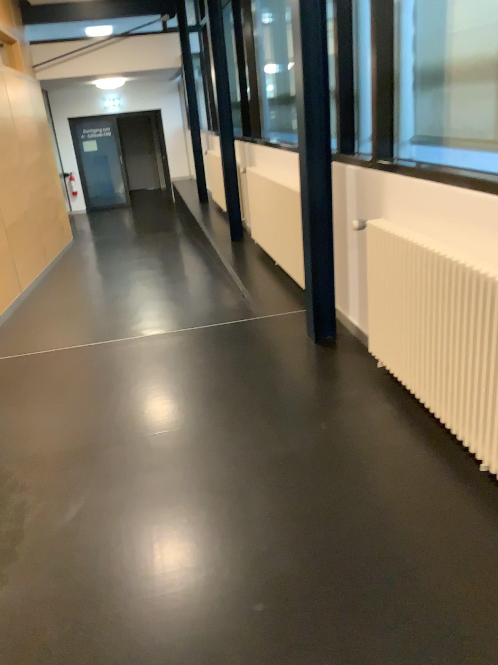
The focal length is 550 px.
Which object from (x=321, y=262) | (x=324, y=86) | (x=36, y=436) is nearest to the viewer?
(x=36, y=436)

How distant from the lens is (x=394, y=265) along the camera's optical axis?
2664mm

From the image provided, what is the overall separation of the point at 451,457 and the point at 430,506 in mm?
331

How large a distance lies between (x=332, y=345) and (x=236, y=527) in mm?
1631

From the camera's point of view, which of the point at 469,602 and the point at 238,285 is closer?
the point at 469,602

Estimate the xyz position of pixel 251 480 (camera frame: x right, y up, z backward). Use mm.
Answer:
(15, -641, -2268)

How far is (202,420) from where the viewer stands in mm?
2740

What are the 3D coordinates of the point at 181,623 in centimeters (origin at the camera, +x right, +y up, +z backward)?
(-20, -90, -167)

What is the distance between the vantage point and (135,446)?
101 inches

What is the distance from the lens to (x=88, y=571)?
1.88 meters

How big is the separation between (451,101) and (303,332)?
1661 mm

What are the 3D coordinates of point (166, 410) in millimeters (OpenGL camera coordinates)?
(-427, -444, -2863)

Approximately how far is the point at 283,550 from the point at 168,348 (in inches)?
76.6

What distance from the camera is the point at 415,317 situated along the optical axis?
8.28ft

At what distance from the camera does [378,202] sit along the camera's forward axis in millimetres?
2957

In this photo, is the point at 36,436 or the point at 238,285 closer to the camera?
the point at 36,436

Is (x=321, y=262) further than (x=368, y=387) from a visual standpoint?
Yes

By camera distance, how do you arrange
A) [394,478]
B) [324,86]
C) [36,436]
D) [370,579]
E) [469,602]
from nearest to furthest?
[469,602] → [370,579] → [394,478] → [36,436] → [324,86]

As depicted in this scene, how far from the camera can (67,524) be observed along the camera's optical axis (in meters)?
2.11

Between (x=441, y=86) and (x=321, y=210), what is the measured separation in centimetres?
93

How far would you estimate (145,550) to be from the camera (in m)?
1.95

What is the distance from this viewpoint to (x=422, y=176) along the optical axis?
8.08 ft

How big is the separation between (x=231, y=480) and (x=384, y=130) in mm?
1935
